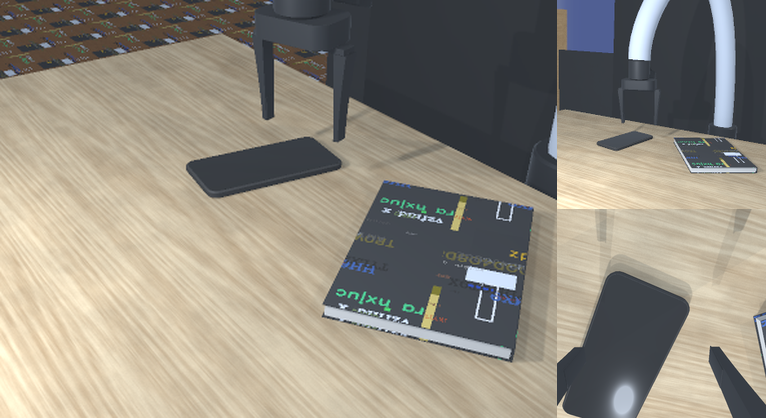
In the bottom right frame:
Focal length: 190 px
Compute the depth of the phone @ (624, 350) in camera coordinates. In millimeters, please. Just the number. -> 169
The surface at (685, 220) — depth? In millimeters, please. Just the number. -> 146
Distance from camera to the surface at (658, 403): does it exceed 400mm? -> No.
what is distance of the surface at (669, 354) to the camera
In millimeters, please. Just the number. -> 181
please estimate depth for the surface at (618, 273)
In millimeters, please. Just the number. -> 148
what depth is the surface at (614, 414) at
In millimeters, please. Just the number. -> 191
